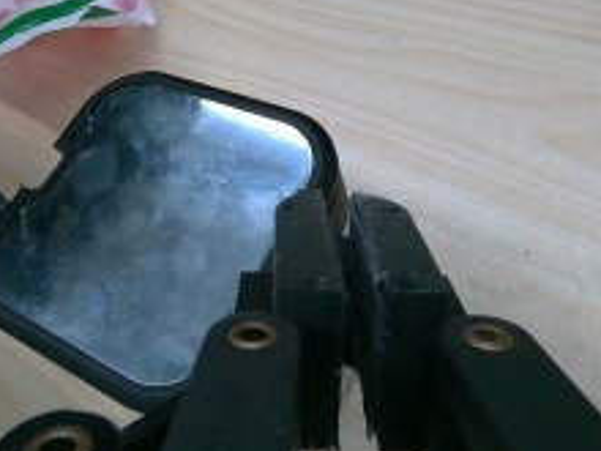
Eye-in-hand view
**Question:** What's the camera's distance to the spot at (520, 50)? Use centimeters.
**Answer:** 23.9 cm

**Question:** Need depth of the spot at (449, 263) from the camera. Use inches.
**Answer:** 8.1 in

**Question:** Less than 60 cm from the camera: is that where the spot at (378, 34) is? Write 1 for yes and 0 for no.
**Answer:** 1

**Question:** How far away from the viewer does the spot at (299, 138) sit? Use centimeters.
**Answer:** 12.1 cm

